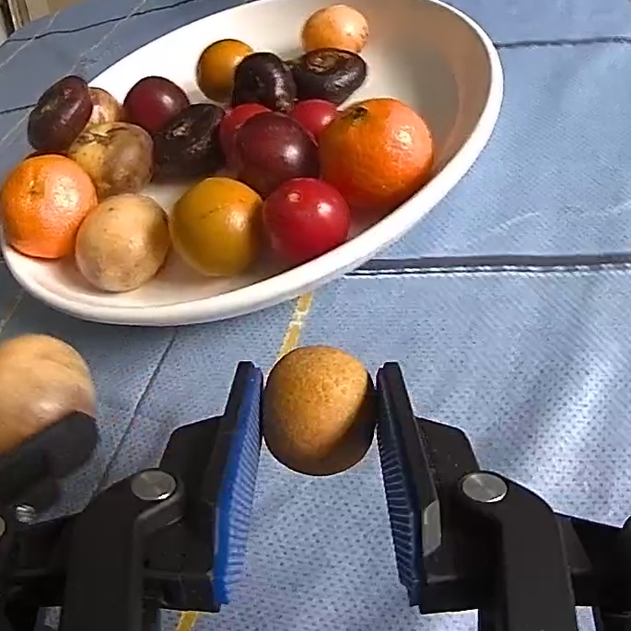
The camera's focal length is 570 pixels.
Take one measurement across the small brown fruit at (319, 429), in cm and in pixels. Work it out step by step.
Physical size ≈ 2.9 cm
Opposite edges: (319, 344), (319, 476)
Size in the image = 476 − 344 = 132 px
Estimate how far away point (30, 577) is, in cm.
6.2
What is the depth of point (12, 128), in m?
0.426
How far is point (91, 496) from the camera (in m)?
0.176
